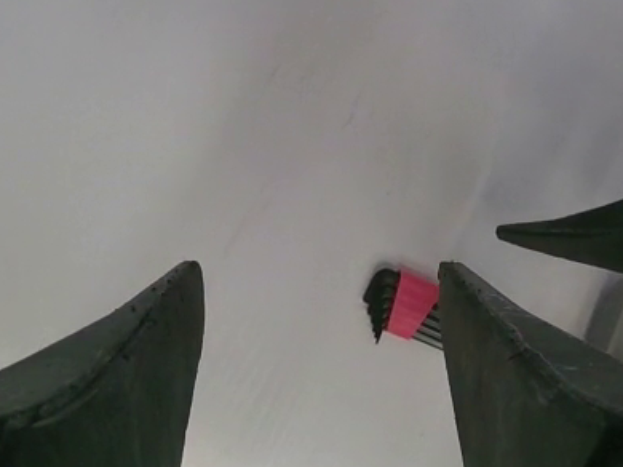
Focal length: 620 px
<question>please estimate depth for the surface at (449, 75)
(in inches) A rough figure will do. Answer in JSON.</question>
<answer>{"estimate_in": 14}</answer>
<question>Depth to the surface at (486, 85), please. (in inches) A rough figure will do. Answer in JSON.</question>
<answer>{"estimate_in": 14}</answer>
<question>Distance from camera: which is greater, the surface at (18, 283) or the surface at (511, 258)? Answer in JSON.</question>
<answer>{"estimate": "surface at (511, 258)"}</answer>
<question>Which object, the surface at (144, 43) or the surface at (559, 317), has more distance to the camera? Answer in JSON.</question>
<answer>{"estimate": "surface at (559, 317)"}</answer>
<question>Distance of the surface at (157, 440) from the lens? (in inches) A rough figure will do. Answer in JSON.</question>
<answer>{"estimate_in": 4}</answer>
